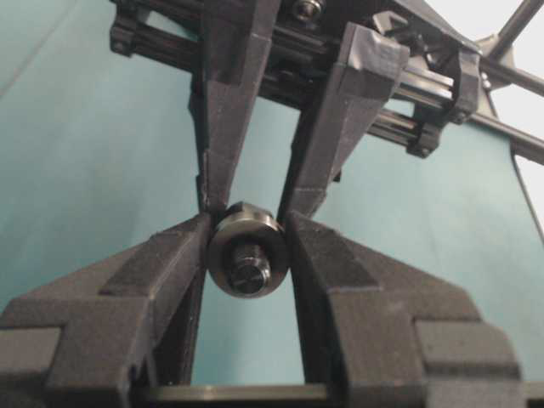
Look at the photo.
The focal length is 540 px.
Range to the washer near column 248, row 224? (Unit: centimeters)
15.3
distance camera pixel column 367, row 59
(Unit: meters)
0.154
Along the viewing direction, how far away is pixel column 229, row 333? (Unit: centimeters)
24.2
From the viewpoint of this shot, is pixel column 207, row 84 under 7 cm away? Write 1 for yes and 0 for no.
0
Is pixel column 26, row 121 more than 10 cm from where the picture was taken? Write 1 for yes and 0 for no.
1
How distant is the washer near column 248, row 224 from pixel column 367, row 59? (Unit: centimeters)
5.8
